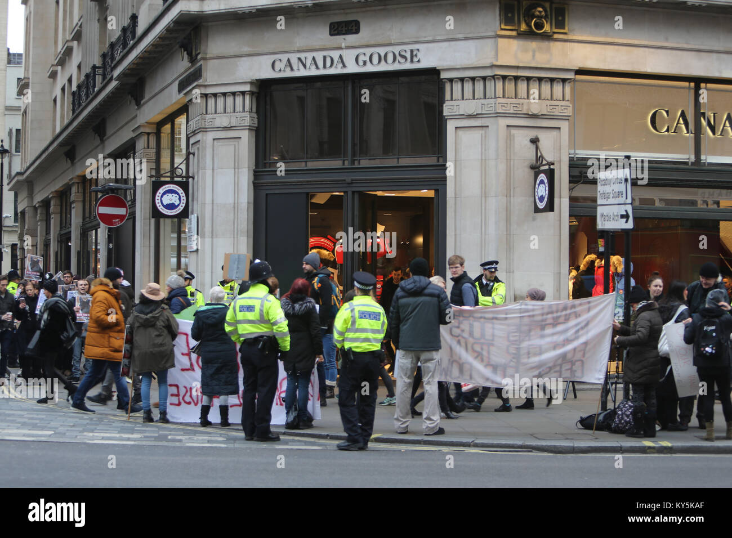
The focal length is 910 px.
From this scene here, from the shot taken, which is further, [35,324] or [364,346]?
[35,324]

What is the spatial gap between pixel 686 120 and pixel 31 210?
38.6 m

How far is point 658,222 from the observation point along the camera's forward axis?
17.0 m

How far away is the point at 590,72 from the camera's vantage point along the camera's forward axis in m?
16.7

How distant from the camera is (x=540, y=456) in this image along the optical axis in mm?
9836

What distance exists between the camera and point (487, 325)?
12.5 m

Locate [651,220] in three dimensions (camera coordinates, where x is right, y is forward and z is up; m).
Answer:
(5.33, 17.02, 0.90)

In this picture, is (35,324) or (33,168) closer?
(35,324)

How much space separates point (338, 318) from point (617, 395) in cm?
674

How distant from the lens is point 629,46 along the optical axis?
16.6 meters

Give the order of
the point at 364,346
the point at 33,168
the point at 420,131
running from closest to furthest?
the point at 364,346, the point at 420,131, the point at 33,168

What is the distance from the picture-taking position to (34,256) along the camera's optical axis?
84.0ft

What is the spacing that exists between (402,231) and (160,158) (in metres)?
8.18

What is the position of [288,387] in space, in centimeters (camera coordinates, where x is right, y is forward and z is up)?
(-98, 1159, -151)

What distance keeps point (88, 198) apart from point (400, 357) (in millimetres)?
24566

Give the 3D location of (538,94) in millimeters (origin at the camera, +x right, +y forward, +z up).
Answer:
(3056, 16141, 3096)

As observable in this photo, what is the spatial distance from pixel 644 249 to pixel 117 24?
681 inches

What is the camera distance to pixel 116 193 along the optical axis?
26797 mm

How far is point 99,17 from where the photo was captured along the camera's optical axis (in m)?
29.2

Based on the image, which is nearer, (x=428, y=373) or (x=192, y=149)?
(x=428, y=373)

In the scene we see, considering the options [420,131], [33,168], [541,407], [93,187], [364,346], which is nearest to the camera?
[364,346]

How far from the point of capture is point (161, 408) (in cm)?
1227
